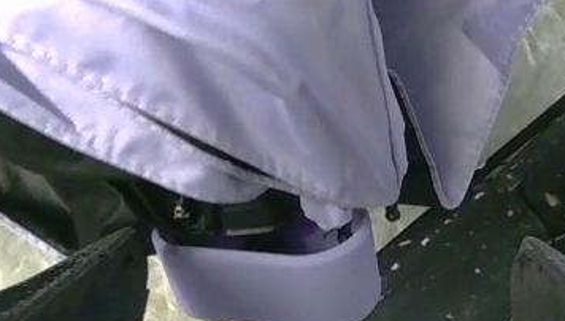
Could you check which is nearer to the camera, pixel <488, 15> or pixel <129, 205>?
pixel <129, 205>

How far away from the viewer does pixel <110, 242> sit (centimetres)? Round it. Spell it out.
fourteen centimetres

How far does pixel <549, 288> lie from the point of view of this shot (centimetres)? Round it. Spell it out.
twelve centimetres

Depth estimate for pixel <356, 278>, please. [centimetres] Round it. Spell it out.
fourteen centimetres

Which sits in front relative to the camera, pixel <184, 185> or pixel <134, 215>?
pixel <184, 185>

